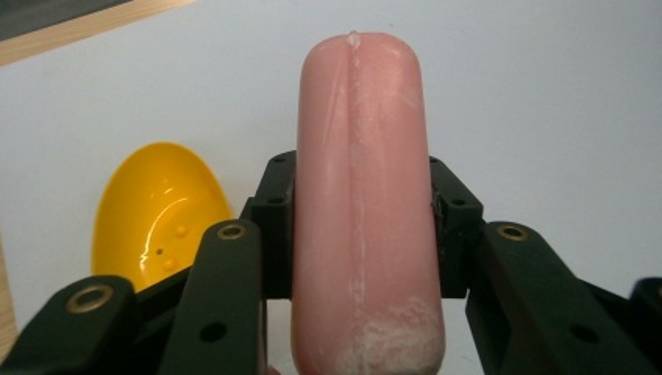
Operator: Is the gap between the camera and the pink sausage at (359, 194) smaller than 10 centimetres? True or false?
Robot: True.
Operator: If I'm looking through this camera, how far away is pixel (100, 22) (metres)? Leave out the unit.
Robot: 0.322
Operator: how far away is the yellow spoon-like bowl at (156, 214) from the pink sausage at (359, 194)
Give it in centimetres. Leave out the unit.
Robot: 17.2
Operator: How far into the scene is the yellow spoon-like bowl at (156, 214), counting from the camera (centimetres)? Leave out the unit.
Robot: 20.6
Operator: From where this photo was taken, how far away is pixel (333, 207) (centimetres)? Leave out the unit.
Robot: 7.7
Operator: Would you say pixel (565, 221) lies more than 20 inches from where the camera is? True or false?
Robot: False.
